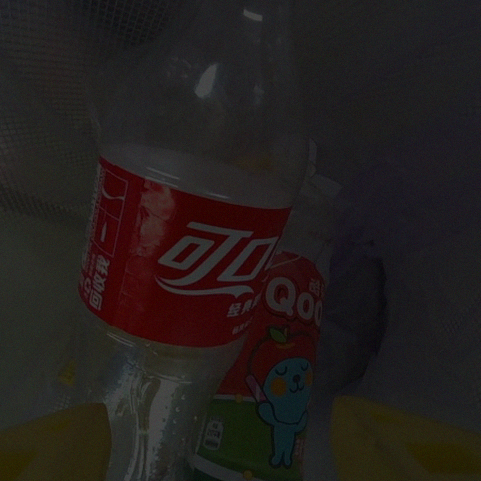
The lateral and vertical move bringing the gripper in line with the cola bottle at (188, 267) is one centimetre left and two centimetres up.
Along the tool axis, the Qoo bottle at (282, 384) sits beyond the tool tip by eight centimetres.
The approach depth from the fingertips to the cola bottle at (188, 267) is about three centimetres.
